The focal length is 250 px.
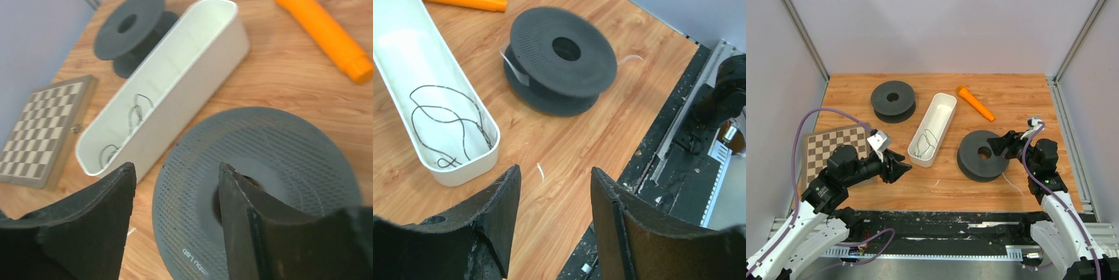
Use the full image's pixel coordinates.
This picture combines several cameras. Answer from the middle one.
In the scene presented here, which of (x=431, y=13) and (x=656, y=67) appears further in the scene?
(x=656, y=67)

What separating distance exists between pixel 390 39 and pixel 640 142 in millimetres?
502

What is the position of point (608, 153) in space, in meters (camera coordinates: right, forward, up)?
(0.087, 0.454, -0.025)

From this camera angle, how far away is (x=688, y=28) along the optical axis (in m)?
0.73

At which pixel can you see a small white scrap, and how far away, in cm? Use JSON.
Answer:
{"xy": [540, 170], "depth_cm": 41.1}

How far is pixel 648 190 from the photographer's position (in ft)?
1.43

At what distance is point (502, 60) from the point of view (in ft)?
1.63

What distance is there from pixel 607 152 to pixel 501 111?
203 mm

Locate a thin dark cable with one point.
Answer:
[445, 121]

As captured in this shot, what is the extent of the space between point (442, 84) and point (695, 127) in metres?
0.49

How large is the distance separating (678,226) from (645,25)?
0.69 metres

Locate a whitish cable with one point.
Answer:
(634, 55)

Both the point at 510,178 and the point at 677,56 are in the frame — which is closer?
the point at 510,178

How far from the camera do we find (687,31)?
738mm

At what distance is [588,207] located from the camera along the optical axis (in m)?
0.40

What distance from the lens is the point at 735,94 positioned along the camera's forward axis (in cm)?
42.2

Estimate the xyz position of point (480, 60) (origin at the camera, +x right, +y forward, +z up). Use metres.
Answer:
(-0.151, 0.485, 0.154)

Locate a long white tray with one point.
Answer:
(488,129)

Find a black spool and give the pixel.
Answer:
(562, 58)

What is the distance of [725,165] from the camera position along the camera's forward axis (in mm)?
494

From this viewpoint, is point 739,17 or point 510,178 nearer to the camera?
point 510,178

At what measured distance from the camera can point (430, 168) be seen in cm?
29.5
